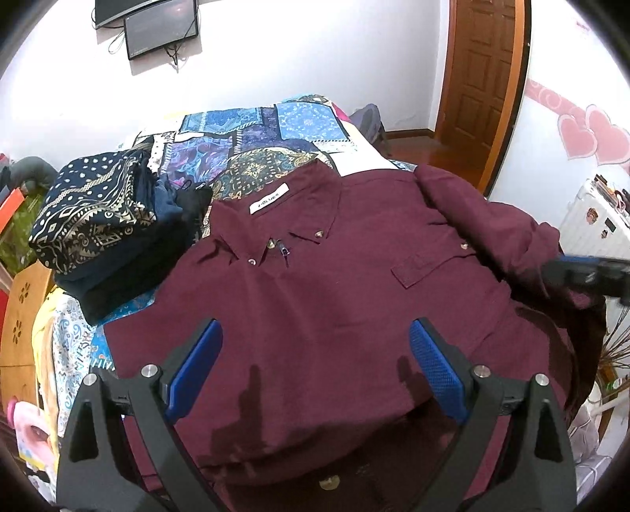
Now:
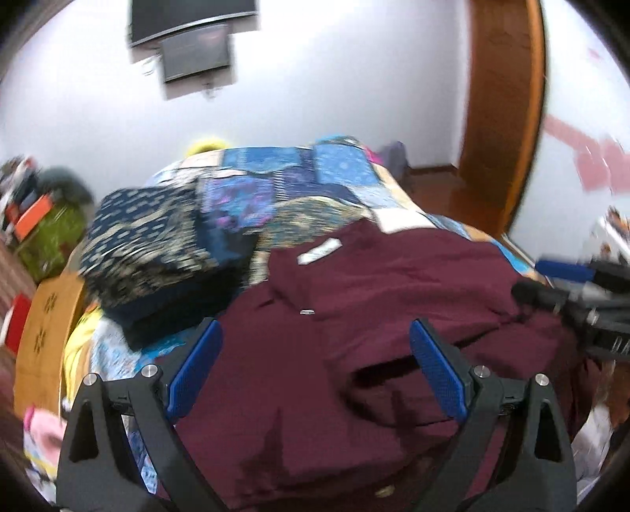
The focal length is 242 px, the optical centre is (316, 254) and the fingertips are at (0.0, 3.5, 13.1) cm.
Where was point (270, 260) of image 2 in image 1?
[214, 209]
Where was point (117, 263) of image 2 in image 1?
[61, 225]
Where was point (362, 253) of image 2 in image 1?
[313, 196]
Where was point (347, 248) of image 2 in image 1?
[297, 193]
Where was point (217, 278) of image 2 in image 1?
[169, 237]
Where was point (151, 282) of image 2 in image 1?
[95, 242]
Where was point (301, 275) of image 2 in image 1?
[248, 224]
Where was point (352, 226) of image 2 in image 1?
[304, 169]
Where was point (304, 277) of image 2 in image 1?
[251, 226]
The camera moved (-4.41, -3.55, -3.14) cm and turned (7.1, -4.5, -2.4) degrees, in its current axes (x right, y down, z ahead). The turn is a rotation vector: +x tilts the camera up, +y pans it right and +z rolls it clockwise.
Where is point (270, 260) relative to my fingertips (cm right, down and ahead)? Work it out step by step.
In image 1: (214, 209)
Lens distortion: too large to triangulate
Depth by eye ≈ 34.9 cm
Right of the camera = (x - centre x) × depth / focal length = (270 - 316) × 34.9 / 242 = -6.6 cm
Down from the camera = (y - centre y) × depth / focal length = (260 - 254) × 34.9 / 242 = 0.9 cm
Offset = (right, down, depth) - fingertips = (-6.6, 0.9, 34.9) - (0.0, 3.5, 13.1) = (-6.6, -2.6, 21.8) cm
Is that point where the fingertips would close? no
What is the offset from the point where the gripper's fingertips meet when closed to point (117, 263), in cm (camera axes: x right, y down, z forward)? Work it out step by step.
In image 1: (61, 225)
Lens distortion: too large to triangulate
Depth by eye ≈ 22.2 cm
Right of the camera ≈ -24.3 cm
Down from the camera ≈ 1.0 cm
Offset = (right, down, depth) - fingertips = (-24.3, 1.0, 22.2) - (0.0, 3.5, 13.1) = (-24.3, -2.5, 9.1) cm
Is that point where the fingertips would close? no
